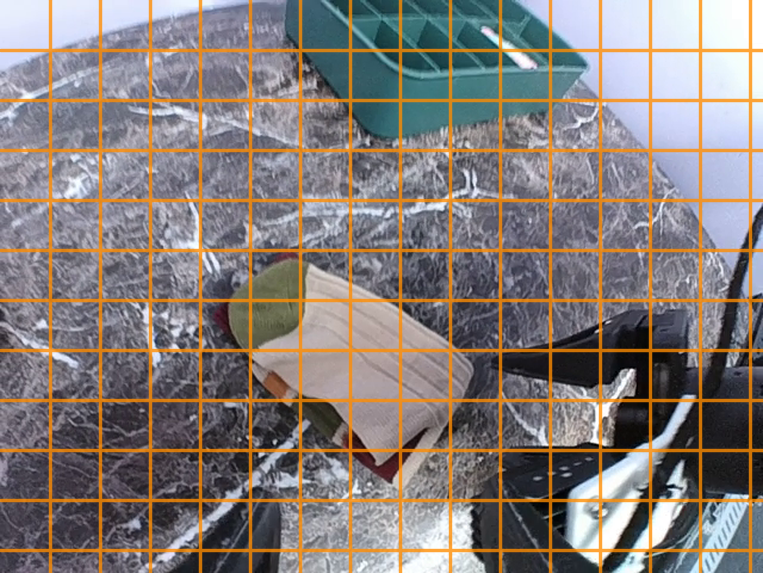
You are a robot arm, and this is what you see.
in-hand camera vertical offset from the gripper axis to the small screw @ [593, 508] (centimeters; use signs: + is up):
-1.4
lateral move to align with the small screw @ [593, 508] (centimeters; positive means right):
6.3
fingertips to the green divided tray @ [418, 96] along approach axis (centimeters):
27.6
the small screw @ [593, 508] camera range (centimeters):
9.7
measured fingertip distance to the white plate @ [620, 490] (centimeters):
7.4
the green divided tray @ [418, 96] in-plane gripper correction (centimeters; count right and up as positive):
3.5, 10.2
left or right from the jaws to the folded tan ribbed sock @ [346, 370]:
left
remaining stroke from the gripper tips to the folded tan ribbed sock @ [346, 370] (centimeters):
13.4
